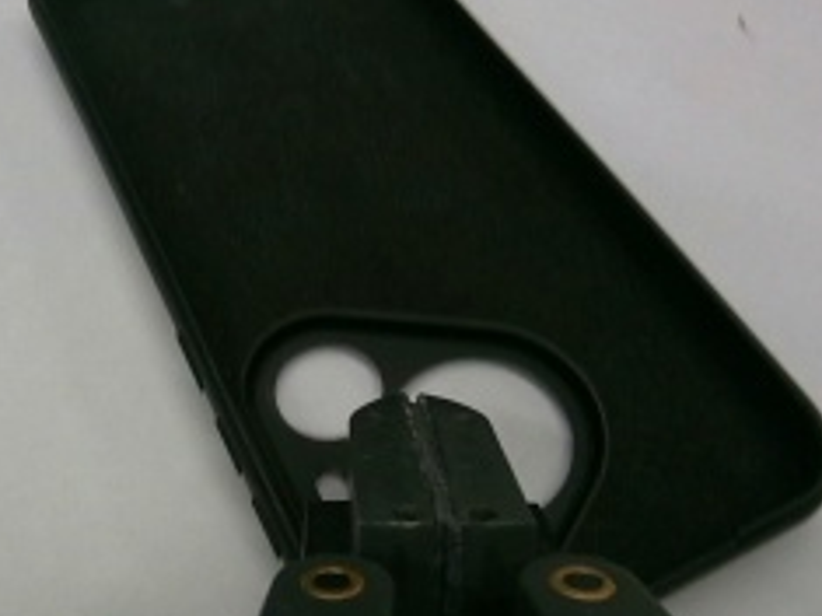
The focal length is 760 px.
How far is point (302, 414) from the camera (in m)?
0.122
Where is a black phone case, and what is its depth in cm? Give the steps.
Location: (379, 211)
Edge pixels: (189, 365), (604, 170)
Apparent span = √((604 − 189)² + (365 − 170)²) = 459 px
Physical span ≈ 8.3 cm
Distance from the camera = focal length × physical span ÷ apparent span = 760 × 8.3 ÷ 459 = 13.7 cm
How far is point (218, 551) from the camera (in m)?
0.112
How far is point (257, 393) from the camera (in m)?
0.124
